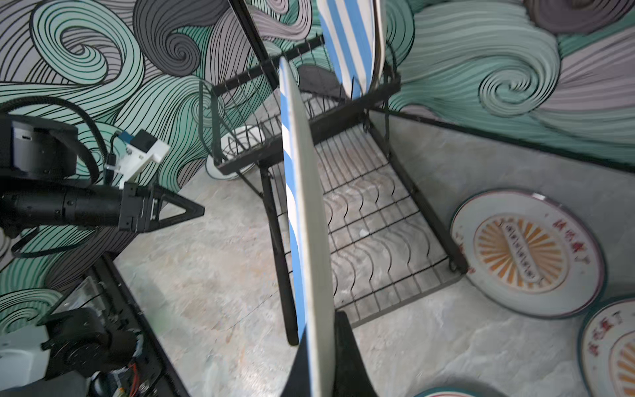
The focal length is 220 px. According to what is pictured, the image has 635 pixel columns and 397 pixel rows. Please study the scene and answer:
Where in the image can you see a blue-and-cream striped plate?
(302, 206)

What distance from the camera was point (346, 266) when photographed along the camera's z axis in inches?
16.56

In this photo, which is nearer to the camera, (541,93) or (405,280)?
(405,280)

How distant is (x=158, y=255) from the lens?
57.1cm

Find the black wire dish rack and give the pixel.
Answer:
(370, 213)

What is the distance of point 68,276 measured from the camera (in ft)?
1.925

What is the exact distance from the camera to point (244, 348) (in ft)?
1.327

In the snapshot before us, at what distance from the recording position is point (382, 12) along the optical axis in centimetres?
23.0

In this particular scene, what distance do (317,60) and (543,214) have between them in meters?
0.644

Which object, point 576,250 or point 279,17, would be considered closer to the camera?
point 576,250

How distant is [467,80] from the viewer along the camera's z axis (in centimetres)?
47.2

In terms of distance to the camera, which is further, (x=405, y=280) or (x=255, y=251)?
(x=255, y=251)

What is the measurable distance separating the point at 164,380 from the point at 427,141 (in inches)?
27.70

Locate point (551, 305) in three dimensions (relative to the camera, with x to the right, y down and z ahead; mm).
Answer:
(317, 145, 314)

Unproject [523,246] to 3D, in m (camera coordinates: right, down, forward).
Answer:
(0.323, 0.079, 0.365)

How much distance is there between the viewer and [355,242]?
1.446ft

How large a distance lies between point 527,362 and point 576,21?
1.519 ft

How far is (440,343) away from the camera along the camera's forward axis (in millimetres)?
336

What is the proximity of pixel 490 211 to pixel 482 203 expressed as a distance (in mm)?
18
